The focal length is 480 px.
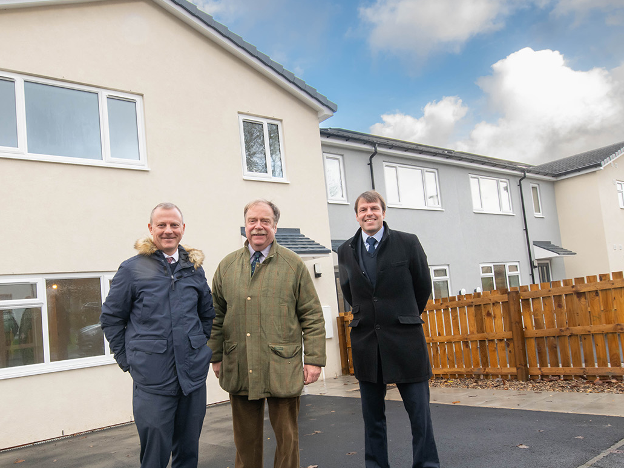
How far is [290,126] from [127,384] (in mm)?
6293

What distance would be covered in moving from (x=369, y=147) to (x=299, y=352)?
12147 millimetres

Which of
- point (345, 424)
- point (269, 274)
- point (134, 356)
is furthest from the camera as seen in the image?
point (345, 424)

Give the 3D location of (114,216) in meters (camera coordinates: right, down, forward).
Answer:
(-3.15, -0.27, 7.28)

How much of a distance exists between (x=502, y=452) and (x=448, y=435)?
0.74 meters

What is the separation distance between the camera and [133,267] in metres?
2.76

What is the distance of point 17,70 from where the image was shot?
6.85m

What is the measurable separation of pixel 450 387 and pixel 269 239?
590cm

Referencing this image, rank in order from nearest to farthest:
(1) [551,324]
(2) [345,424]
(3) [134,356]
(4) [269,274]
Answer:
(3) [134,356]
(4) [269,274]
(2) [345,424]
(1) [551,324]

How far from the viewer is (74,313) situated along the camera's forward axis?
6.64 metres

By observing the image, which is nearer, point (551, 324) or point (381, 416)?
point (381, 416)

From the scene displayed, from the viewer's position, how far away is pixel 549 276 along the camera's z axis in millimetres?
21063

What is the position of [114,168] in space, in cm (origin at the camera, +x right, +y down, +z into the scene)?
(-319, -104, 742)

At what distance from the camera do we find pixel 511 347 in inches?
306

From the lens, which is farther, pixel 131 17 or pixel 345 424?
pixel 131 17

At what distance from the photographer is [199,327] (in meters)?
2.84

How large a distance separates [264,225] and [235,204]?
19.5ft

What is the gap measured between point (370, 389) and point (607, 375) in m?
4.90

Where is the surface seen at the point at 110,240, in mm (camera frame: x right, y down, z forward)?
(-3170, 107, 7167)

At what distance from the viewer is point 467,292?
675 inches

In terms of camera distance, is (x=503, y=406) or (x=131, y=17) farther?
(x=131, y=17)

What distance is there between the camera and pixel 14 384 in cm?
583

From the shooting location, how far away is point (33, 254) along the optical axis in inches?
250
